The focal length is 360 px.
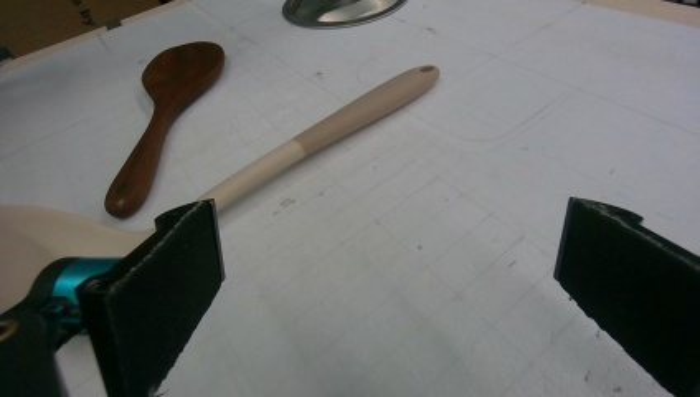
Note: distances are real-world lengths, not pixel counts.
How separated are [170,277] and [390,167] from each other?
0.17 m

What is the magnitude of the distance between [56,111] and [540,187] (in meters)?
0.41

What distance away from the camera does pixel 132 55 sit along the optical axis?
1.285ft

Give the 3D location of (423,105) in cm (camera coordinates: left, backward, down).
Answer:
(-5.4, -26.3, -6.8)

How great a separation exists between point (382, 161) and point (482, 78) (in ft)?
0.38

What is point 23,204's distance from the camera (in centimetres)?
25.1

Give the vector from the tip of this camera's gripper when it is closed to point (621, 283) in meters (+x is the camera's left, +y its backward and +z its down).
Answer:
(-0.045, 0.042, 0.011)

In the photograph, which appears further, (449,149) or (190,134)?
(190,134)

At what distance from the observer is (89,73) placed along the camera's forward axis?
377 mm

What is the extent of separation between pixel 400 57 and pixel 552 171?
6.59 inches

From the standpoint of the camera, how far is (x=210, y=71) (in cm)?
31.4

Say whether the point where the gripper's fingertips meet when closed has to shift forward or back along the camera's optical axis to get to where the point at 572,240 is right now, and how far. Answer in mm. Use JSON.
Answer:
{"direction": "back", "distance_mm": 32}

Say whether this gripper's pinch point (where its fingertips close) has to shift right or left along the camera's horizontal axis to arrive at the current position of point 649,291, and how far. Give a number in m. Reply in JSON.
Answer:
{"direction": "right", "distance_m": 0.046}

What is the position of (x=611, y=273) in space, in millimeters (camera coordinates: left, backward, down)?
(-53, -73, 16)

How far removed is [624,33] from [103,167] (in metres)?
0.42

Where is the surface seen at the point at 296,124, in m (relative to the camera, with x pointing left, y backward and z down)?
(0.040, -0.267, -0.054)

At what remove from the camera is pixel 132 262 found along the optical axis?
6.3 centimetres

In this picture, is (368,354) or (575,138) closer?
(368,354)

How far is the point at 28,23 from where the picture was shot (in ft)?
4.53

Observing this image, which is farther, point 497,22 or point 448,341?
point 497,22

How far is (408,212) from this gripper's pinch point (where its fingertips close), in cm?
9.1

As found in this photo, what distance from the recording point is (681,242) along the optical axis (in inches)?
6.58

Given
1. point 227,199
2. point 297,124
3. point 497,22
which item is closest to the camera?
point 227,199

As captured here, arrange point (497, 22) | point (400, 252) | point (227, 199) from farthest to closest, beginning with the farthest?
point (497, 22), point (227, 199), point (400, 252)

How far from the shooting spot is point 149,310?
6.3 centimetres

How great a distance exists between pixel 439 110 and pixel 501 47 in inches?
4.01

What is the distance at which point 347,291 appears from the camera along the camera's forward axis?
0.17m
